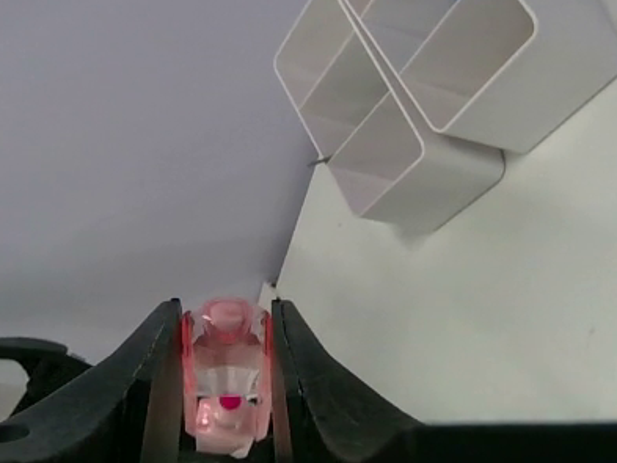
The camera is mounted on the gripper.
Q: What's the z-distance of point (500, 324) from the camera?
A: 42.6 cm
Q: What is the depth value of point (576, 228)?
A: 38.4 cm
Q: Quick one: point (586, 170) or point (203, 77), which is farther out from the camera?
A: point (203, 77)
Q: Depth-wise, which is further back, point (487, 316) or point (581, 286)?
A: point (487, 316)
Q: Need depth of point (545, 193) from the camera.
A: 41.1 cm
